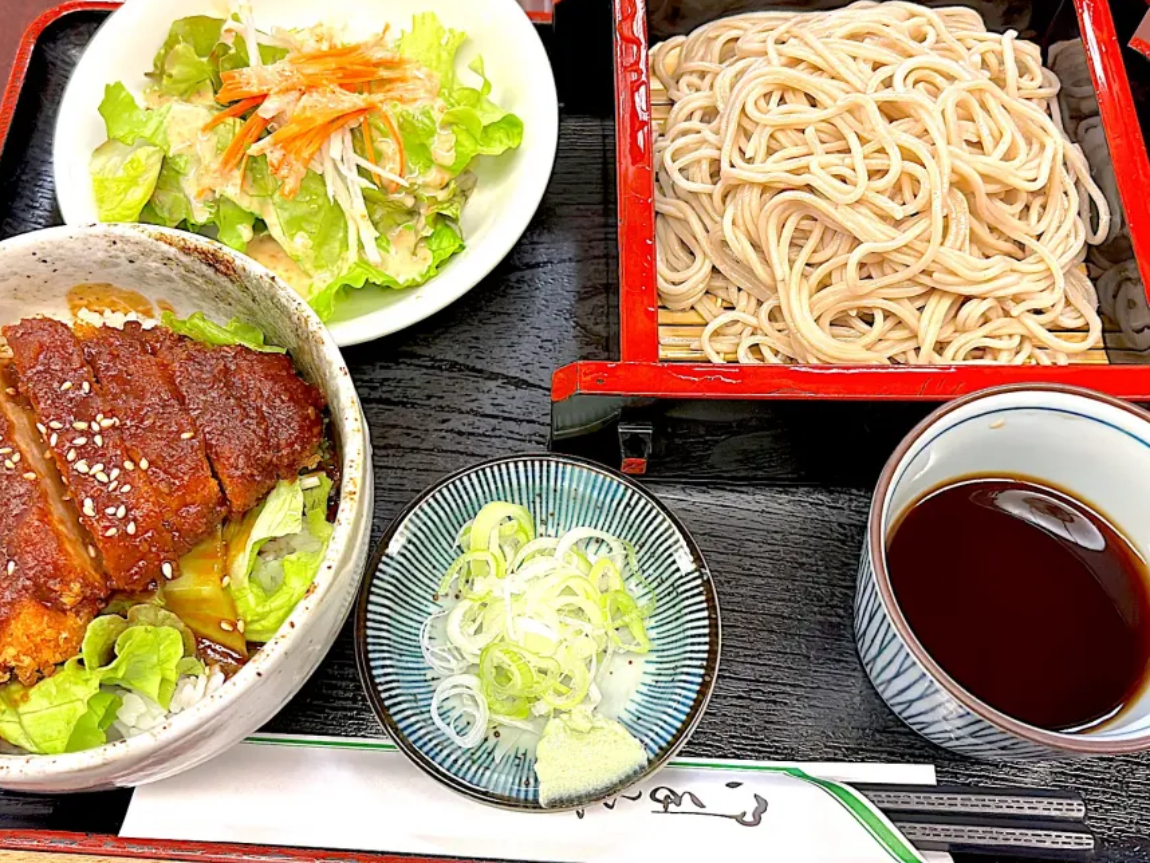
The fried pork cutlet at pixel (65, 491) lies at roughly 429 mm from the camera.
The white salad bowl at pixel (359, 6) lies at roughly 578 mm from the camera.
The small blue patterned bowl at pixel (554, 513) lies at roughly 469 mm from the camera.
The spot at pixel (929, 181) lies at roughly 522 mm from the camera.
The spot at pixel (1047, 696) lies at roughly 418 mm from the camera.
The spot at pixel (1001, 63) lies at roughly 548 mm from the camera.
